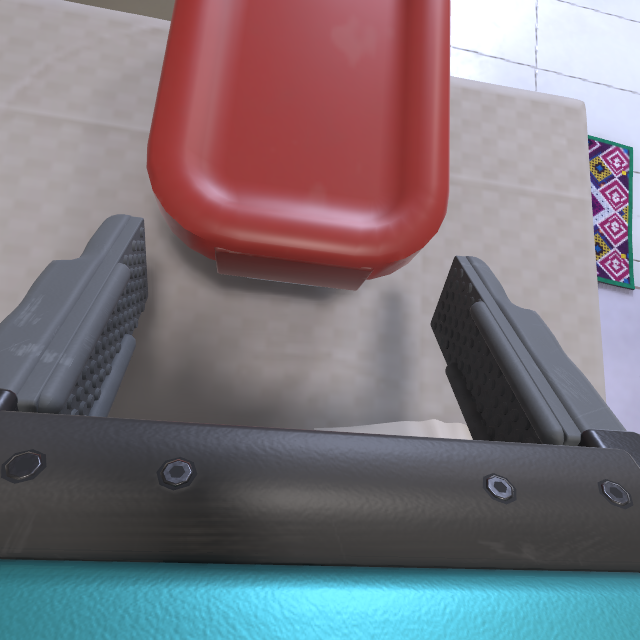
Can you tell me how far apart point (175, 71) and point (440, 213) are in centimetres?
9.6

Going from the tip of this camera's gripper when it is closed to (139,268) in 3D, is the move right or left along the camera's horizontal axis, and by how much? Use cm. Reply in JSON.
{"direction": "left", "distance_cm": 4.6}

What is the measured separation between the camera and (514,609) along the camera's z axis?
0.169ft

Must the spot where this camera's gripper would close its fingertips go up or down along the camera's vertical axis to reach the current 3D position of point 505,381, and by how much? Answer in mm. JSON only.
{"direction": "down", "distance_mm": 29}

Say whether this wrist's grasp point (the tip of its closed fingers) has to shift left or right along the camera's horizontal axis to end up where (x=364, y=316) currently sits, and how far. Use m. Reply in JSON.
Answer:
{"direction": "right", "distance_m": 0.026}

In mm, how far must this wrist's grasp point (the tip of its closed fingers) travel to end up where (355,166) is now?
41

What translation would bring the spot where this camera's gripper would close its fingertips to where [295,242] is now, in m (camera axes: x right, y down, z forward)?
(-0.001, -0.009, -0.010)

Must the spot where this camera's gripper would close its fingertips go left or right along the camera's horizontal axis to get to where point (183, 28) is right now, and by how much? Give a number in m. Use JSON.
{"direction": "left", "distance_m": 0.038}

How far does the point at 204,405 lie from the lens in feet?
0.633

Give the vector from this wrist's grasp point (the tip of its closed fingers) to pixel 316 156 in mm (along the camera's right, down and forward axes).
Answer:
(5, -39, 3)

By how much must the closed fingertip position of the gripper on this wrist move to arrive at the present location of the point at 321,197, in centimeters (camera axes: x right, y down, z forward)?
(0.7, -2.5, 0.0)

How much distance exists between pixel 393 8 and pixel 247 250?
0.112 metres

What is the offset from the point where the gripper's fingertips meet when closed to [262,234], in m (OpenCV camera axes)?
(-0.011, -0.011, -0.011)

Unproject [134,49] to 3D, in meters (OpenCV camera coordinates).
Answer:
(-0.089, -0.129, 0.227)

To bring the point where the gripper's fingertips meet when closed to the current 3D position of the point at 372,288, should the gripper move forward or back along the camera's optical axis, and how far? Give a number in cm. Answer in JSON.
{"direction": "forward", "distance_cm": 6.4}

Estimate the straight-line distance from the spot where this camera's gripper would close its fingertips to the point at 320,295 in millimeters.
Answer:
60

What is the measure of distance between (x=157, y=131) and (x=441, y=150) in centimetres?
9.2

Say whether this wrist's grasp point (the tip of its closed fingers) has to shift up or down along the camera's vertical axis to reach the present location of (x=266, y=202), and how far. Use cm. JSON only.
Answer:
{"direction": "up", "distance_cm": 2.3}

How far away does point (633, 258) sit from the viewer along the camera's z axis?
1.161 meters

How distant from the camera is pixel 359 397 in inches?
8.03
